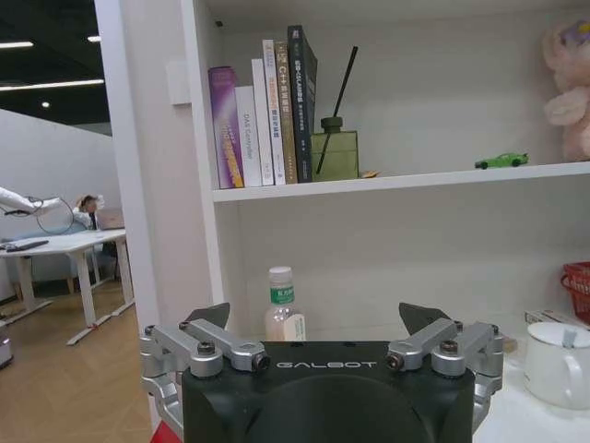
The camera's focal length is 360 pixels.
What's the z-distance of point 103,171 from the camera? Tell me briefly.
About 4979 mm.
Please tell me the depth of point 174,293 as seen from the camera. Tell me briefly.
853 mm, roughly.
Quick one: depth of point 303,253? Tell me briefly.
Close to 829 mm.
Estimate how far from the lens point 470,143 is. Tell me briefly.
Approximately 797 mm.
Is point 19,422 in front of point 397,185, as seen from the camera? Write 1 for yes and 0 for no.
0
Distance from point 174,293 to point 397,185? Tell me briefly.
roughly 572 mm
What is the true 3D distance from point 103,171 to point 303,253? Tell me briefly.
5004 mm or so.
